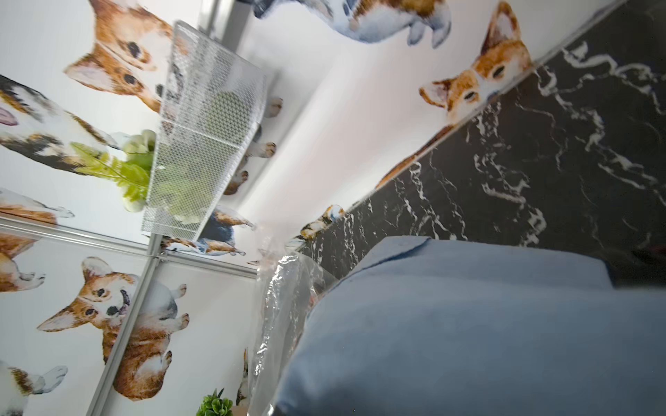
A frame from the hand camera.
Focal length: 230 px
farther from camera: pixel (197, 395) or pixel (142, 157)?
pixel (197, 395)

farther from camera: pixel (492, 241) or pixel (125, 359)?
pixel (125, 359)

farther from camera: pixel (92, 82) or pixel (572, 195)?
pixel (92, 82)

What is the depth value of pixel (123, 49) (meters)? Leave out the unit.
0.354

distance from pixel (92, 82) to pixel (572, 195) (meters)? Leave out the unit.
0.718

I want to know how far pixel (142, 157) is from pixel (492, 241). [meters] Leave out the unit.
0.566

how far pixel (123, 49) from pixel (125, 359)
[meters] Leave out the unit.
0.763

